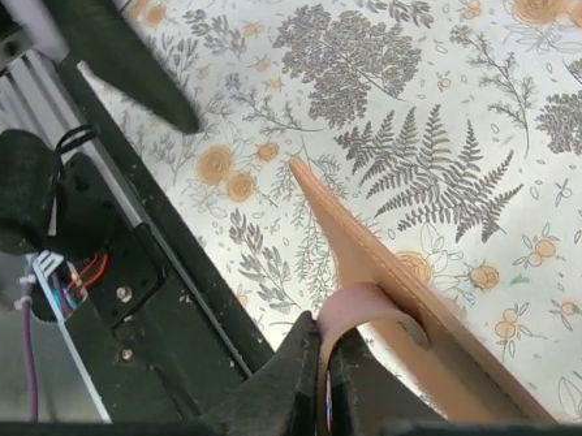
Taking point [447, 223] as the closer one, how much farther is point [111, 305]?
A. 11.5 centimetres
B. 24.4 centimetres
A
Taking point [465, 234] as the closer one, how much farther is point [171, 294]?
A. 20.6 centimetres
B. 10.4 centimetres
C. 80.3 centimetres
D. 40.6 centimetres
B
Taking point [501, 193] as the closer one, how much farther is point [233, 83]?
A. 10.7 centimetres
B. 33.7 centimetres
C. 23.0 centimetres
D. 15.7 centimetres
D
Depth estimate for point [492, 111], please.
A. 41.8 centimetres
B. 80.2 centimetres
A
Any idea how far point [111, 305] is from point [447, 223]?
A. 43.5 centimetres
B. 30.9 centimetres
B
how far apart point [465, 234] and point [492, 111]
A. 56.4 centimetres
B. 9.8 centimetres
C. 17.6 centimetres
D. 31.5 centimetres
B
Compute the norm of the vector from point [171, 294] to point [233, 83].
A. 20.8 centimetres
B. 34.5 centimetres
A
